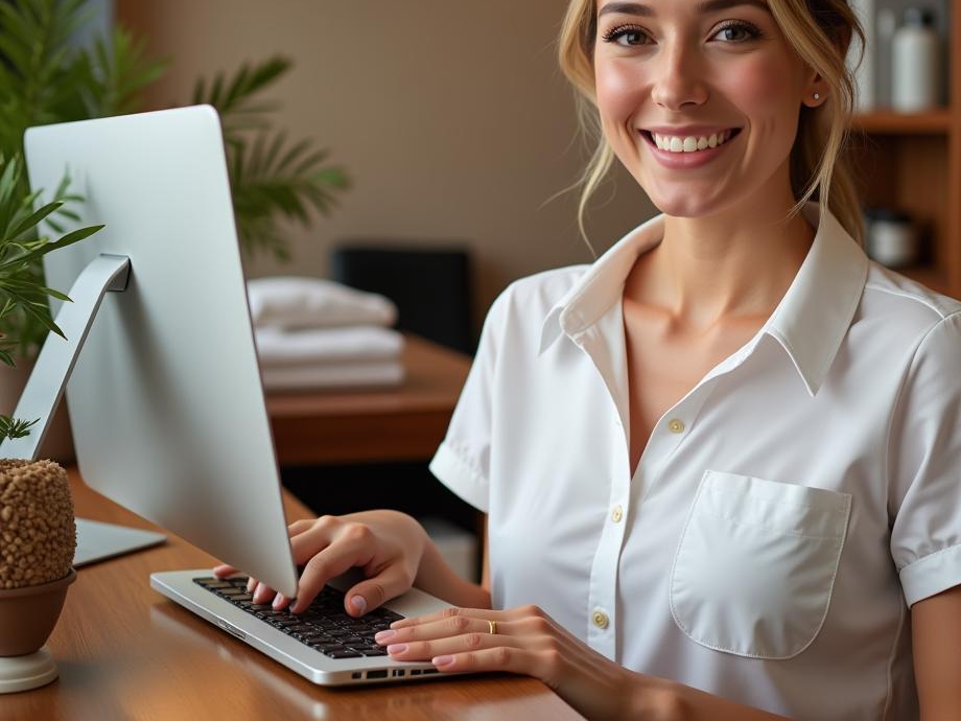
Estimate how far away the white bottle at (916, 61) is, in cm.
361.1
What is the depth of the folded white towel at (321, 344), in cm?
275.6
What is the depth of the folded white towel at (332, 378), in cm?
275.2
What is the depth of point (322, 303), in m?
2.875
